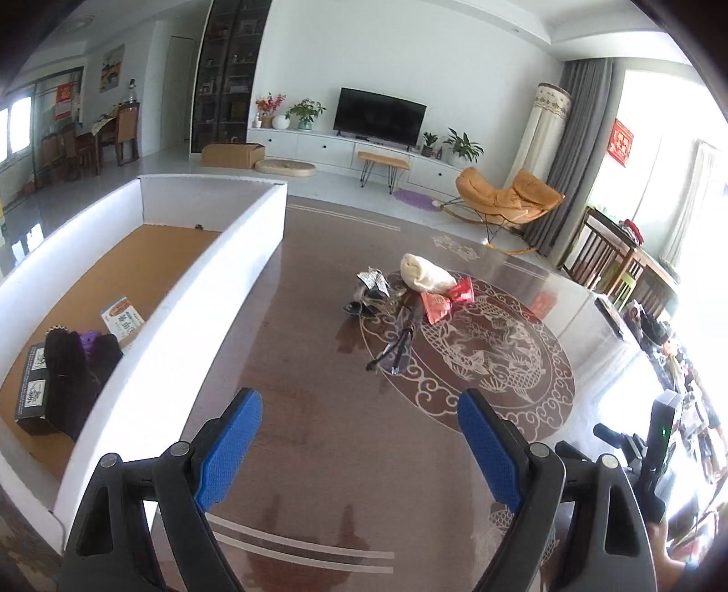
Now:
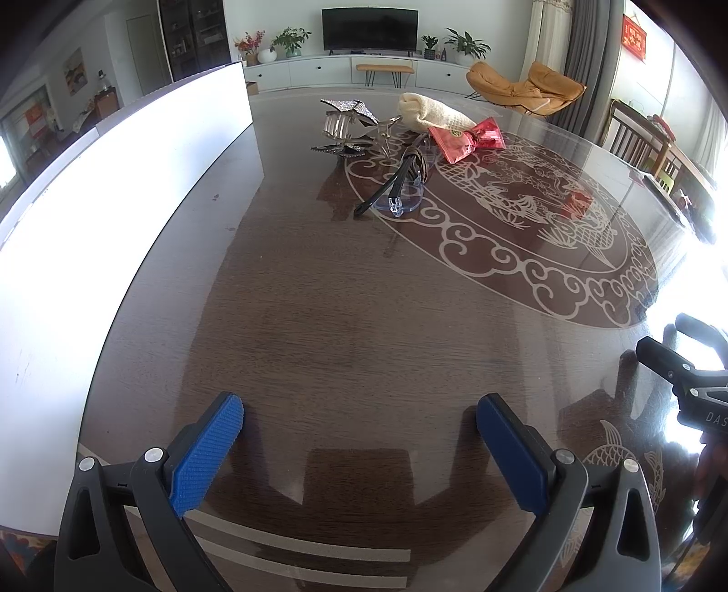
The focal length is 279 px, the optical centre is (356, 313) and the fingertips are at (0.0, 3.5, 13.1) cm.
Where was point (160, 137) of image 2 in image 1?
[234, 267]
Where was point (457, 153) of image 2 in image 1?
[437, 315]
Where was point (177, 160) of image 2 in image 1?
[239, 285]
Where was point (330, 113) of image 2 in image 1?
[360, 285]
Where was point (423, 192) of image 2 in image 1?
[410, 352]
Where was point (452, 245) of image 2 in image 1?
[423, 394]
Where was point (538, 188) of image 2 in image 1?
[489, 342]
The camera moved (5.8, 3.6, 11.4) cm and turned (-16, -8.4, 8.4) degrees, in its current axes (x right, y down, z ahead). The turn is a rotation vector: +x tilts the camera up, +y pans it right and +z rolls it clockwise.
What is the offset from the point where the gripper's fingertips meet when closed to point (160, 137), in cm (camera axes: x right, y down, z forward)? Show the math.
Match in image 1: (234, 267)
Lens distortion: too large to triangulate
Depth by eye ≈ 15.0 cm
Right of the camera ≈ -15.8 cm
Down from the camera ≈ -14.3 cm
Offset = (right, down, depth) - fingertips = (-15.8, -14.3, 15.0) - (0.0, 3.5, 13.1) = (-15.8, -17.8, 1.9) cm
Is that point where the fingertips would close? no
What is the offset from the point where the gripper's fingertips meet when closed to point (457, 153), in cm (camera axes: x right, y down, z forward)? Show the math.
Match in image 1: (437, 315)
Lens distortion: too large to triangulate
Depth by eye ≈ 22.1 cm
Right of the camera ≈ 9.6 cm
Down from the camera ≈ -15.2 cm
Offset = (right, down, depth) - fingertips = (9.6, -15.2, 22.1) - (0.0, 3.5, 13.1) = (9.6, -18.7, 9.0) cm
Is that point where the fingertips would close? no
